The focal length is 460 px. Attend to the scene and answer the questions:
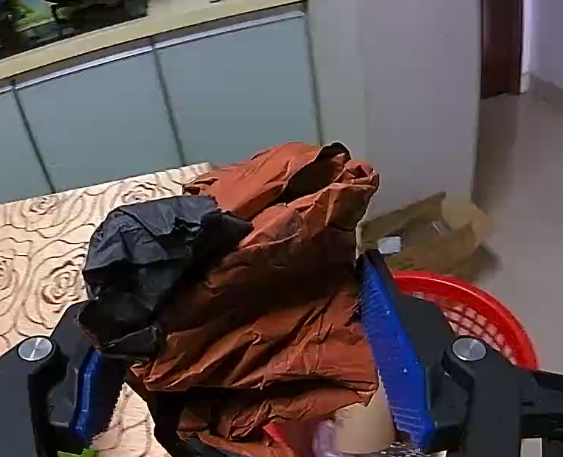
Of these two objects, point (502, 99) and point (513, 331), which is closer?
point (513, 331)

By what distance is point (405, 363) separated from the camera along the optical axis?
0.080 meters

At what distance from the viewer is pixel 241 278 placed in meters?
0.091

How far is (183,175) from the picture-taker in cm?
55.2

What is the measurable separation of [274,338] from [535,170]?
177.8 centimetres

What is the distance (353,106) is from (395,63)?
0.143 meters

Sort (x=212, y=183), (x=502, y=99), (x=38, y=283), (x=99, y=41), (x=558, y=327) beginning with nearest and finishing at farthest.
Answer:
(x=212, y=183), (x=38, y=283), (x=99, y=41), (x=558, y=327), (x=502, y=99)

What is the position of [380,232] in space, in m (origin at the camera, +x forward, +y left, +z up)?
(1.125, -0.247, -0.014)

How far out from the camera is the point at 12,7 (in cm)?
123.1

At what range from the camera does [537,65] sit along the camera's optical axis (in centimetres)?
199.4

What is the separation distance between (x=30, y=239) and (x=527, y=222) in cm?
140.9

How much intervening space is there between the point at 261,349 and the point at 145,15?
3.587ft

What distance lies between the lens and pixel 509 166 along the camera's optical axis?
1605 millimetres

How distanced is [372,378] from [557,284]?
4.257ft

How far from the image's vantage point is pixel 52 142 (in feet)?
3.359

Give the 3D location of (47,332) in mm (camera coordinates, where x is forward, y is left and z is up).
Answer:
(366, 207, -102)

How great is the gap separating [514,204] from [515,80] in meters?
1.010

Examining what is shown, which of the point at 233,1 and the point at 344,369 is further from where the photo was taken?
the point at 233,1

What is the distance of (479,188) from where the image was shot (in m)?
1.535

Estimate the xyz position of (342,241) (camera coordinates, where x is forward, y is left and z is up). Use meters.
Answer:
(0.109, -0.014, -0.003)

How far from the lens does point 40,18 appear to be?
4.014 feet

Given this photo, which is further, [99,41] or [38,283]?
[99,41]

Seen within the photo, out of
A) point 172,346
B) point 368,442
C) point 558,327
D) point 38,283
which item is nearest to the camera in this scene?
point 172,346
